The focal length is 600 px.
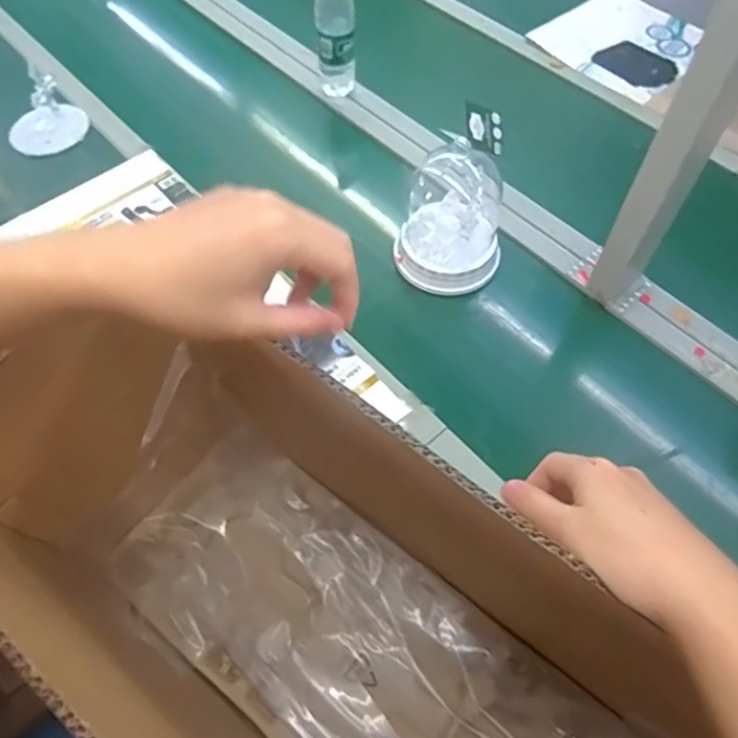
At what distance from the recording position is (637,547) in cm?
28.9

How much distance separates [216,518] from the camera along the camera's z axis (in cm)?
65.8

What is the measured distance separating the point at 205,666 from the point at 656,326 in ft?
2.281

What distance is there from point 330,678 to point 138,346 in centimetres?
35.0

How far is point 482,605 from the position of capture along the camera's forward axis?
0.564m

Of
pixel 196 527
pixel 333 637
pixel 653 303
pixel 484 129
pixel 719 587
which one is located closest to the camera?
pixel 719 587

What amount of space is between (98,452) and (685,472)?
25.52 inches

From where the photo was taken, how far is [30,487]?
0.457 m

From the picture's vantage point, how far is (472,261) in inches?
32.88

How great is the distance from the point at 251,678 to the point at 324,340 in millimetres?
412

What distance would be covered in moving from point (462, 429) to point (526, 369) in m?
0.122

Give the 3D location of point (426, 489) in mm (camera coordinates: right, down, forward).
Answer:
(58, 121, 605)

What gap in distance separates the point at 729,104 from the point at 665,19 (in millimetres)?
794

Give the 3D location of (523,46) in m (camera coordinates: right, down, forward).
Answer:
(0.307, -0.643, 1.158)

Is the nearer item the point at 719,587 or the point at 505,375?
the point at 719,587

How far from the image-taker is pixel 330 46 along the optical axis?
98.1 centimetres

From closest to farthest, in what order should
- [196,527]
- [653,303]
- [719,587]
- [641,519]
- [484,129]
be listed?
[719,587], [641,519], [196,527], [484,129], [653,303]

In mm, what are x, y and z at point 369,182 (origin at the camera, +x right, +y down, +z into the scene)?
(2, -411, 1293)

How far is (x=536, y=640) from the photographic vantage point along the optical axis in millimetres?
530

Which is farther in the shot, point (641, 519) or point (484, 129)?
point (484, 129)

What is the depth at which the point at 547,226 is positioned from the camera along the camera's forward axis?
861 millimetres

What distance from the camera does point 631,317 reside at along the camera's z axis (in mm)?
837

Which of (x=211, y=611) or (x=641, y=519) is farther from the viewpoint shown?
(x=211, y=611)
